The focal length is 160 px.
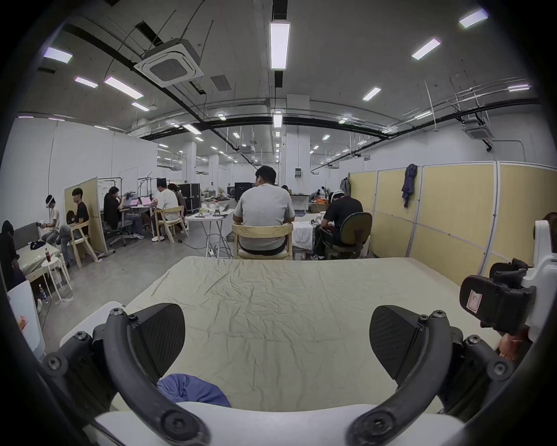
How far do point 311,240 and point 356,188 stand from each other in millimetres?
1635

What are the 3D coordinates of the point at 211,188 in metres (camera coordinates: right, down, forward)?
(-3.044, -1.601, 6.932)

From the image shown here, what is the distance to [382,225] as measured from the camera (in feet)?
7.146

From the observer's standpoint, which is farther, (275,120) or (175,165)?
(175,165)

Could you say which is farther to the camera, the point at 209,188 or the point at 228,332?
the point at 209,188

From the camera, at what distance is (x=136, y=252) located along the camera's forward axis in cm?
222.6

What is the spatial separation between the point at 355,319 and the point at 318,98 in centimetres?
799.0

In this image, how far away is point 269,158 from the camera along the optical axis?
22.800 ft

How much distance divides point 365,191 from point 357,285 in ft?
7.671

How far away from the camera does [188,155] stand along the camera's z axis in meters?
6.279

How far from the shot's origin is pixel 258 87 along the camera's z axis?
195.64 inches

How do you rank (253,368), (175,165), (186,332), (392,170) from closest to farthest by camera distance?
(253,368) < (186,332) < (392,170) < (175,165)

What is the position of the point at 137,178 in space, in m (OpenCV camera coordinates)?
(-4.316, -1.394, 3.690)

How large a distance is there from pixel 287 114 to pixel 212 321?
23.404 ft

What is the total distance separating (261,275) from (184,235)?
3066mm

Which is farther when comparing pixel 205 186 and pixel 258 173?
pixel 205 186

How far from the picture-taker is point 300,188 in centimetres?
653.8

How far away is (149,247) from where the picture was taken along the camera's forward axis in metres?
2.504

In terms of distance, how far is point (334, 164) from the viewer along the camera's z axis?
7.118 m

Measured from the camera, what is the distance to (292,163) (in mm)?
6384

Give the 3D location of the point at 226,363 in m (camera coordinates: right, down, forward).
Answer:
(-0.171, 0.456, 0.397)

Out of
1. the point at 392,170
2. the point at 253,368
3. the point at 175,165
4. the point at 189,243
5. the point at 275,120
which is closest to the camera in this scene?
the point at 253,368

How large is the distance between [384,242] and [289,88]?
6721 mm
